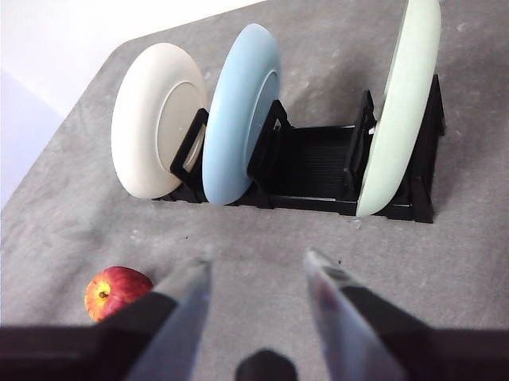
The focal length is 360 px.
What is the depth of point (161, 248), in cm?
49.6
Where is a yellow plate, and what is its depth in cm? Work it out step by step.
Position in the image: (155, 119)
Edge pixels: (131, 194), (179, 47)
Size in pixels = √((179 - 131)² + (194 - 47)²) = 155 px
Actual size ≈ 18.8 cm
Distance from the camera = focal length × actual size / size in pixels = 360 × 18.8 / 155 = 43.7 cm
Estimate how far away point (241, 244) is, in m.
0.436
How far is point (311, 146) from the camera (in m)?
0.462
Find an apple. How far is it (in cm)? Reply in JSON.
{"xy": [118, 293], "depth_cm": 40.8}
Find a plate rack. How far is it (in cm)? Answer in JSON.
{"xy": [318, 170], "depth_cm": 43.6}
